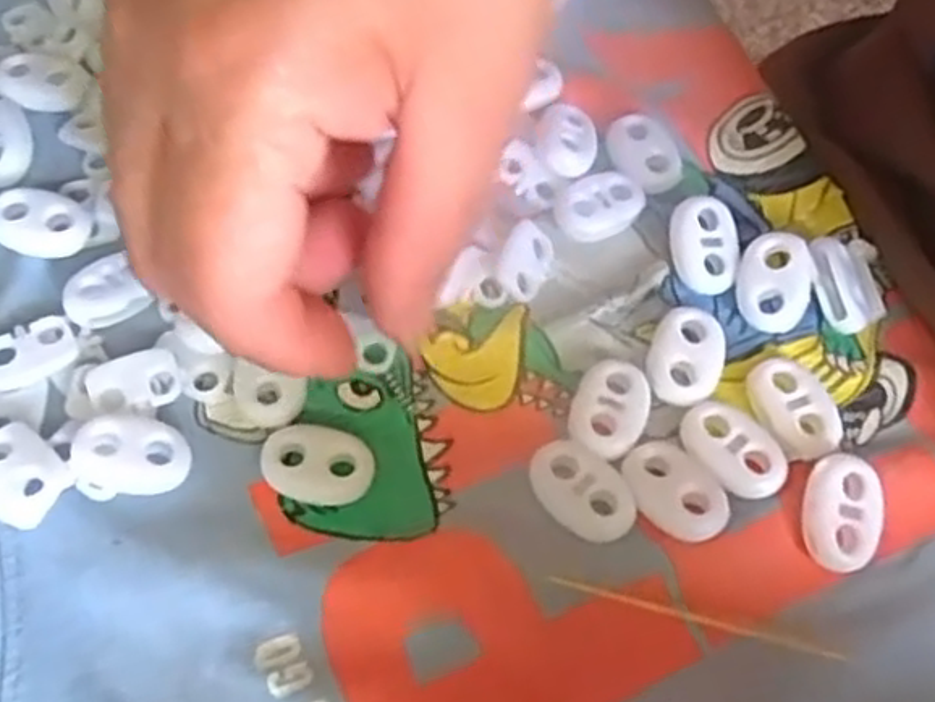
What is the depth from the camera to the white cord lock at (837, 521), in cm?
18.6
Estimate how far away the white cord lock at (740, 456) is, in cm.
19.2
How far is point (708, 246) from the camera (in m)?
0.216
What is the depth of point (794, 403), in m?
0.197
